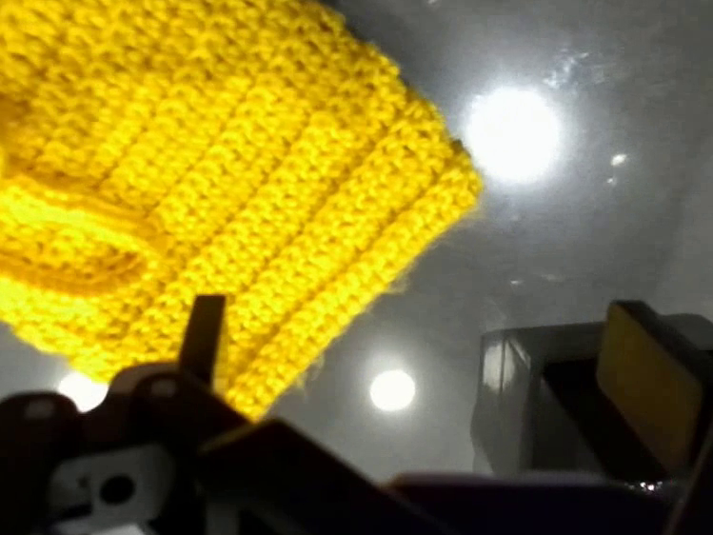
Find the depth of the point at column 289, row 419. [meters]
Around 0.321 meters.
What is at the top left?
A yellow knitted item
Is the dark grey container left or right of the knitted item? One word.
Right
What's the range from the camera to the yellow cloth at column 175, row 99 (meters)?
The depth is 0.225 meters.
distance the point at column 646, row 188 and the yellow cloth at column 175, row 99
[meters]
Roughly 0.191 meters in a straight line.
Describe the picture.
A robot gripper's dark fingers are held over a shiny grey surface with a yellow knitted item, a dark grey container and bright light reflections.
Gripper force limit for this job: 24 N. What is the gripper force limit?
24 N
